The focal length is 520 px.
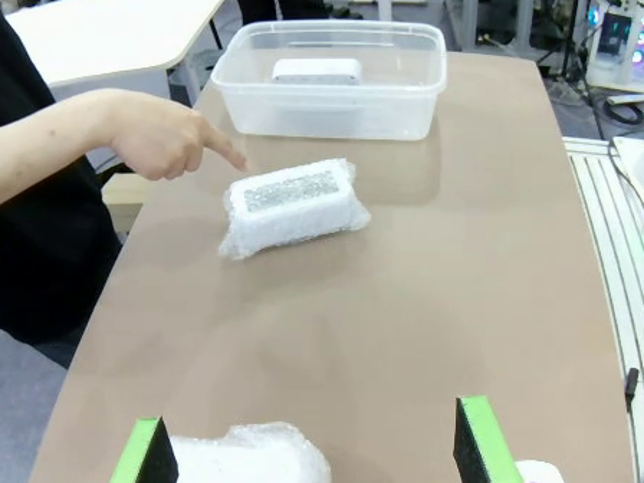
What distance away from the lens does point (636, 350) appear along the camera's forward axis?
24.91 inches

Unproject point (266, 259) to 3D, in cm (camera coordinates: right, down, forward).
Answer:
(-6.5, 2.1, 61.1)

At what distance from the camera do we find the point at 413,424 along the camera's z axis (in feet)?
1.52

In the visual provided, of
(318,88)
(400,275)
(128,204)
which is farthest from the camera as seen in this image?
(128,204)

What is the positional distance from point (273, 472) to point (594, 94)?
8.431 ft

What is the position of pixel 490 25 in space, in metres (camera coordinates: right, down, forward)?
(0.897, -1.156, 2.525)

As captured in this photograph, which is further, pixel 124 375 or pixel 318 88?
pixel 318 88

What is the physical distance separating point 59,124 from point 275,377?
32.2cm

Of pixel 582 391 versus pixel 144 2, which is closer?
pixel 582 391

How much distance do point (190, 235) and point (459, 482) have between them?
0.43m

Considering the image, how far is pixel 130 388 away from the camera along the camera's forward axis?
504 mm

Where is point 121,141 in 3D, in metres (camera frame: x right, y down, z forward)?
(-0.187, -0.095, 0.460)

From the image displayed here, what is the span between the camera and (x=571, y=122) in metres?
2.19

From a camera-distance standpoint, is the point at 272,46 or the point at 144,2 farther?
the point at 144,2

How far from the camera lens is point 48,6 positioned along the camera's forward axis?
1.41 metres

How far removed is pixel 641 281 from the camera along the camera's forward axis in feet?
2.33

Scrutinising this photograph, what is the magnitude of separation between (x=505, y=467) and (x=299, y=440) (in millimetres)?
314

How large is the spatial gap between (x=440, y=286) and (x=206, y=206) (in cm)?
32.1

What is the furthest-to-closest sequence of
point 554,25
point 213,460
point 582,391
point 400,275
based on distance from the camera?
point 554,25 → point 400,275 → point 582,391 → point 213,460

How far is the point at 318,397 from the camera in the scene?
19.29 inches

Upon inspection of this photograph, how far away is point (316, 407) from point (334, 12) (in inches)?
123.12

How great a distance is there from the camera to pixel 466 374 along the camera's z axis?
496mm

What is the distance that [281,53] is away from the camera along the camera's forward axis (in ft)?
2.78
